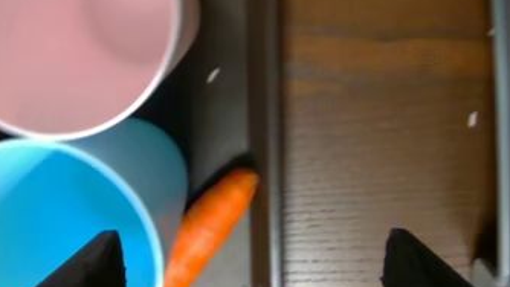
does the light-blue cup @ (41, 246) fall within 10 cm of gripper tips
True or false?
false
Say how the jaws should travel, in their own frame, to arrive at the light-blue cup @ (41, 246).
left: 8.4 cm; down: 6.3 cm; forward: 7.7 cm
